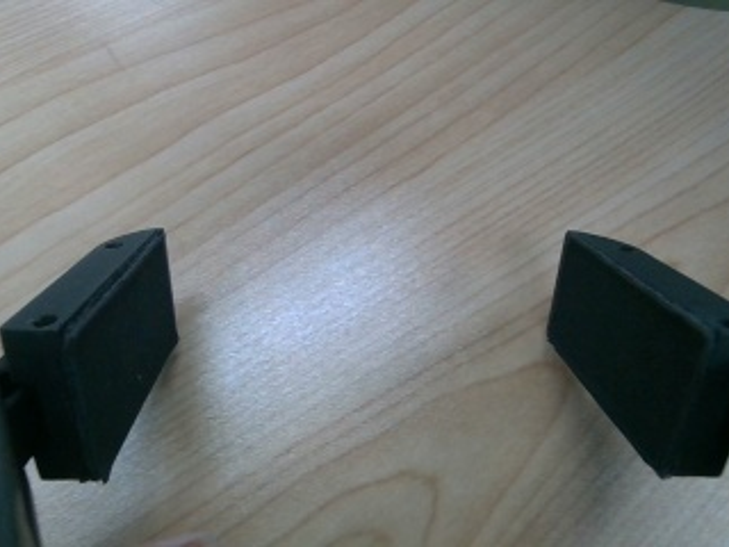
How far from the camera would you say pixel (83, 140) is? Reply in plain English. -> Along the camera's viewing axis, pixel (83, 140) is 12.2 centimetres out.
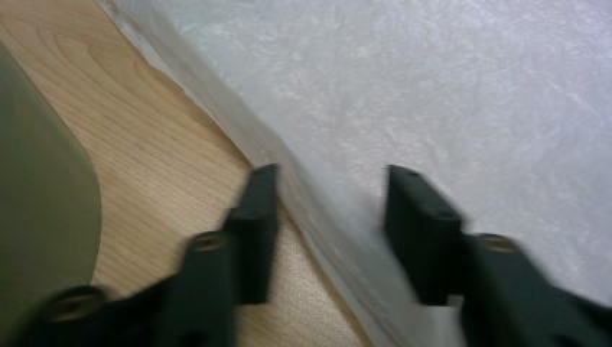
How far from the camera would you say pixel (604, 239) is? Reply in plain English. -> Along the camera's viewing axis, pixel (604, 239) is 8.8 centimetres out.
